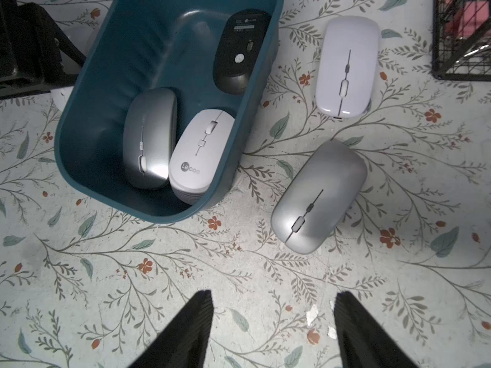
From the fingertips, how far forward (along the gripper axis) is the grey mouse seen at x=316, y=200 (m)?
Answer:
I'd say 0.106 metres.
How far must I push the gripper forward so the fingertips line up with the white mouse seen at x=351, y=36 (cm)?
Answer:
Roughly 19.6 centimetres ahead of the tips.
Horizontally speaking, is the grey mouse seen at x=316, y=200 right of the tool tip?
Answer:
yep
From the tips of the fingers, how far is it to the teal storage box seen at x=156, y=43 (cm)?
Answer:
Roughly 29.4 centimetres.
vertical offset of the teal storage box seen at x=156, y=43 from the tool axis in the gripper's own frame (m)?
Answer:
The gripper should go 0.116 metres up.
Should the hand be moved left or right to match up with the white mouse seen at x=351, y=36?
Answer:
Right for the white mouse seen at x=351, y=36.
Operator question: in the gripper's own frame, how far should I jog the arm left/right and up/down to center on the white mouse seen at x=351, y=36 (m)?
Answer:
You'd move 0.076 metres right and 0.118 metres up.
